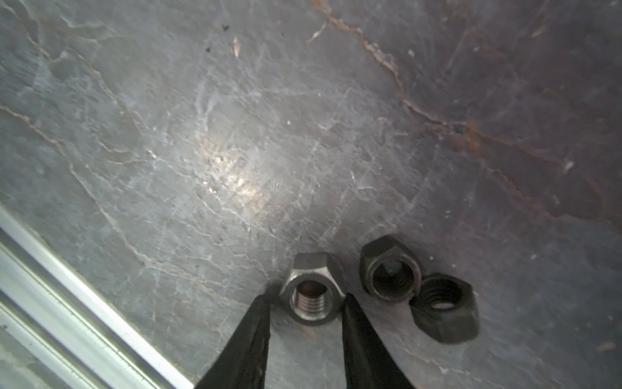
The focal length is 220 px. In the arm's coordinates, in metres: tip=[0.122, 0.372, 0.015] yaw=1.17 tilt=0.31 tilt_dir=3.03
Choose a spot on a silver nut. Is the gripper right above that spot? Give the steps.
Silver nut: at (303, 266)
Spot straight below the gripper: (303, 310)
Gap right in the image ≈ 0.000 m
Gap up in the image ≈ 0.022 m
Image right, in the arm's axes = (cos(yaw), sin(yaw)) = (cos(1.17), sin(1.17)) = (0.390, 0.921)
Image up, in the arm's axes = (-sin(yaw), cos(yaw)) = (-0.921, 0.390)
Move = gap right × image right + gap up × image up = 0.000 × (0.390, 0.921) + 0.022 × (-0.921, 0.390) = (-0.020, 0.009) m
Goal = tip + move = (0.122, 0.372) + (-0.020, 0.009) = (0.102, 0.381) m
Length of the move = √((-0.020)² + 0.009²) = 0.022 m
Lined up (within 0.02 m)? 0.022 ≥ 0.02, so no
